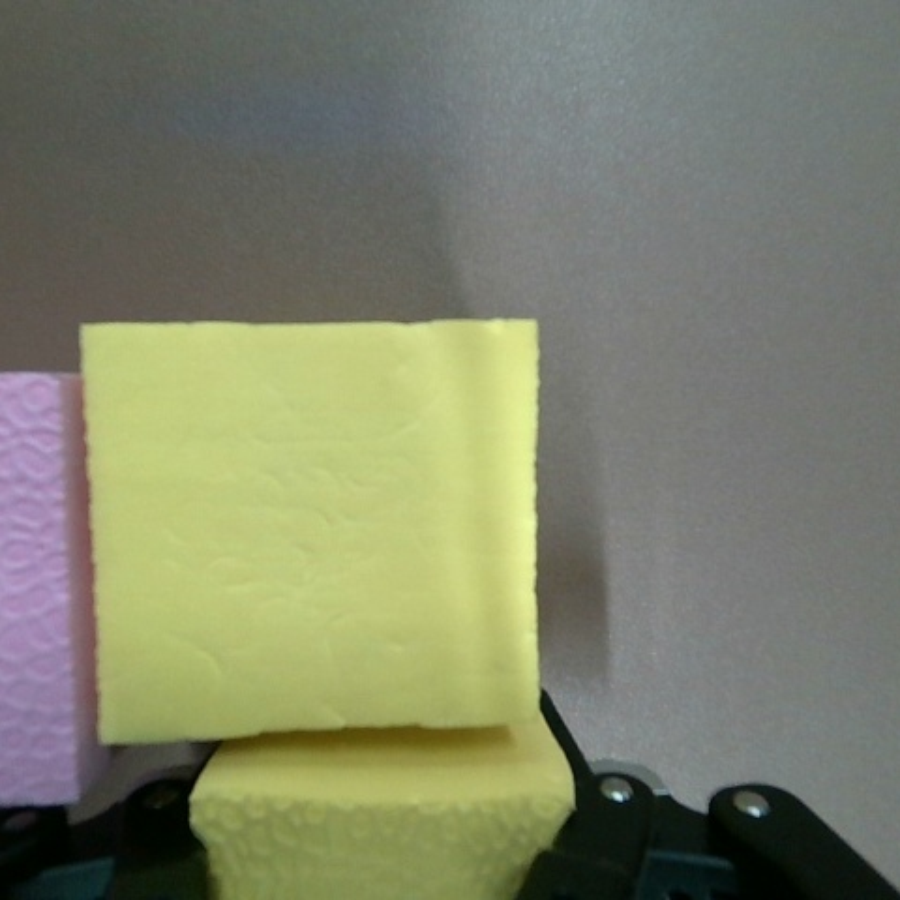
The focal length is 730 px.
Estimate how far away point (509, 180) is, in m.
0.164
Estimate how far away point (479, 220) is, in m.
0.164
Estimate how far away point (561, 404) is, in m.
0.166
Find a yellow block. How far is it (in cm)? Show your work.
Position in the image: (402, 814)
Endpoints: (196, 829), (572, 806)
Size in the image = √((572 - 196)² + (829 - 806)²) = 377 px
Real size ≈ 5.2 cm
Distance = focal length · real size / size in the image = 730 · 5.2 / 377 = 10.1 cm
